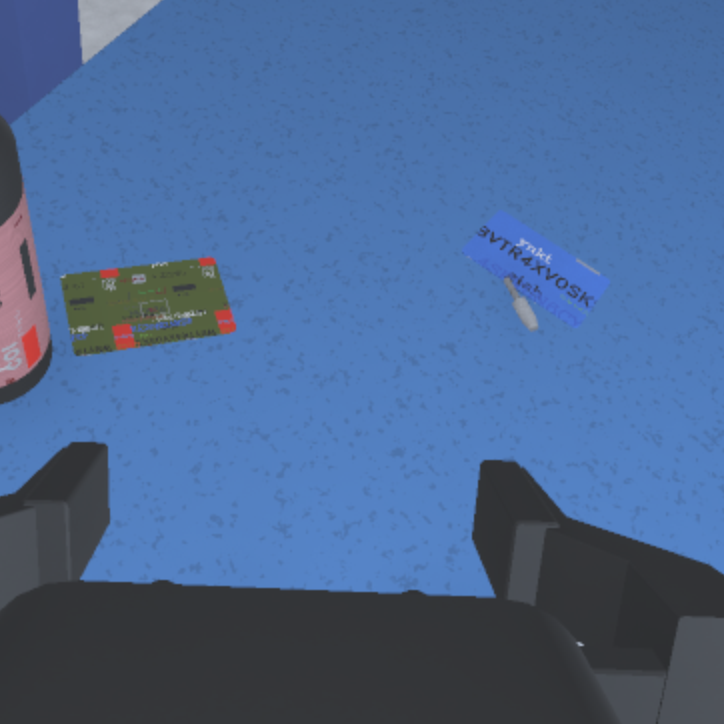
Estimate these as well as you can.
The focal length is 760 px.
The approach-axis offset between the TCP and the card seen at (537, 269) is 0.32 m.
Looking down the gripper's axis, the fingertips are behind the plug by 0.29 m.
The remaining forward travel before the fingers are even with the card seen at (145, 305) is 0.25 m.
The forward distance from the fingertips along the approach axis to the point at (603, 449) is 0.23 m.
